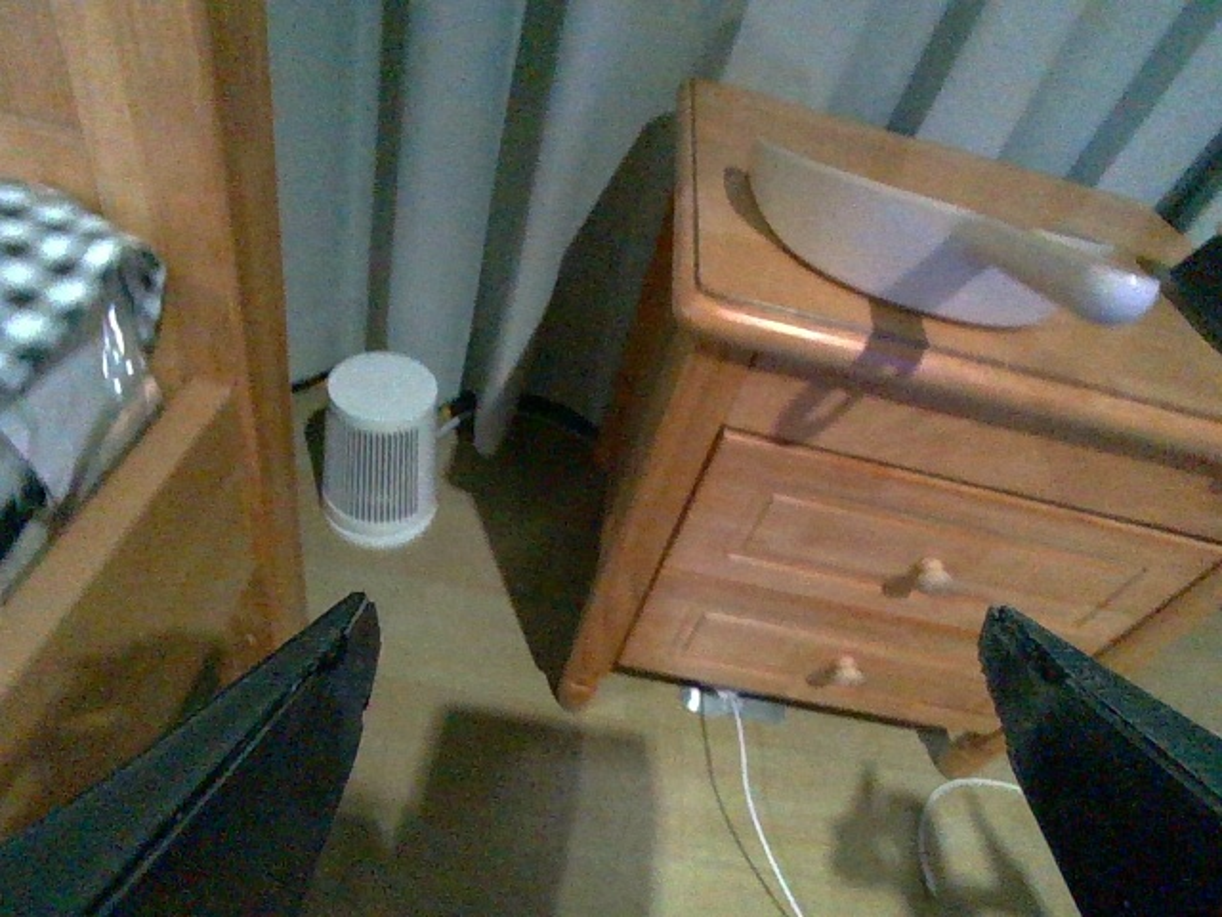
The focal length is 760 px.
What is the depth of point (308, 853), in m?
0.09
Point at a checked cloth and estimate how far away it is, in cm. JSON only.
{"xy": [60, 325], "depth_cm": 30.6}
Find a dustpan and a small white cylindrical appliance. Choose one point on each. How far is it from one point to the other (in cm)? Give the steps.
Dustpan: at (898, 249), depth ≈ 41.5 cm
Small white cylindrical appliance: at (384, 447), depth ≈ 76.5 cm
Gap across the image ≈ 39.7 cm
Depth gap = 76.5 − 41.5 = 35.0 cm
Total distance = √(gap across the image² + depth gap²) = √(39.7² + 35.0²) = 52.9 cm
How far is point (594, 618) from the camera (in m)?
0.64
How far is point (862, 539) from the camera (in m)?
0.55
